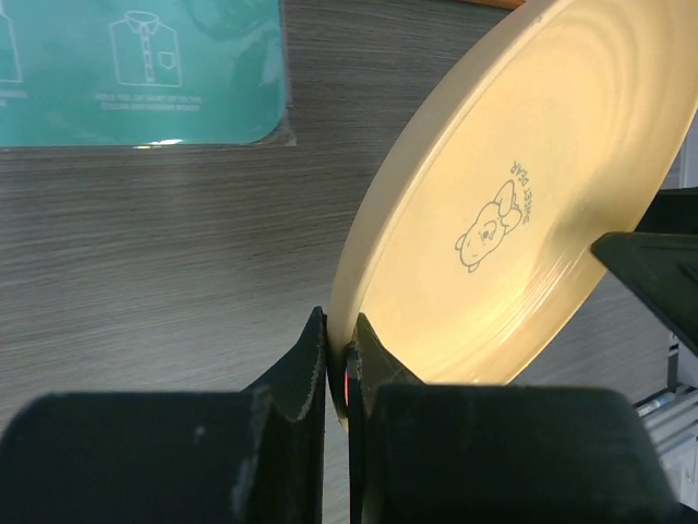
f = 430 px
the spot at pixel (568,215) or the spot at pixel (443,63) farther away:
the spot at pixel (443,63)
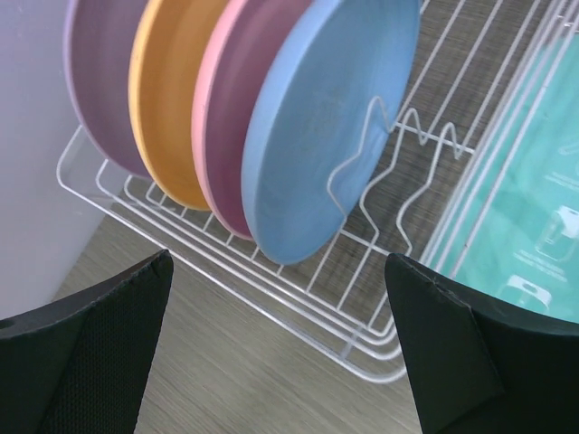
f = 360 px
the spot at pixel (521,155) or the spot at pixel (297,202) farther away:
the spot at pixel (521,155)
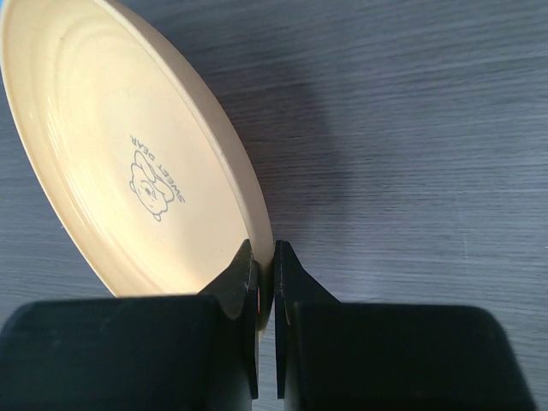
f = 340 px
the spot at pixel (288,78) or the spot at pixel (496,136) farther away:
the spot at pixel (288,78)
